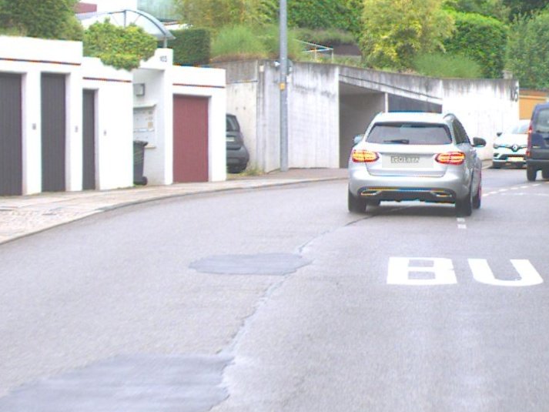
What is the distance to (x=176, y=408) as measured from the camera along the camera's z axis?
13597 millimetres

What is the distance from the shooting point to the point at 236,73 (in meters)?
62.0

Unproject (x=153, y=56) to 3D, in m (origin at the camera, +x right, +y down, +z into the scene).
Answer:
(-2.47, -3.03, 54.02)

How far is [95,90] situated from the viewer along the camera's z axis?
49735 millimetres

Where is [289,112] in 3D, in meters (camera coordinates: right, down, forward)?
(0.38, -2.33, 65.93)

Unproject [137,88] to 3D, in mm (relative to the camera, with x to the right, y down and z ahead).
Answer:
(-2785, -2362, 53823)

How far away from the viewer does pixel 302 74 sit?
66.7m

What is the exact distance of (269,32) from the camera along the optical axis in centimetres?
6780

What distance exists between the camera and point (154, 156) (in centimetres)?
5406

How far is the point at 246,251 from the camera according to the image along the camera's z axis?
2674cm

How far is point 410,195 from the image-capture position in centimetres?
3740

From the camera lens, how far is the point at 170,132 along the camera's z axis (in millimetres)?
57209
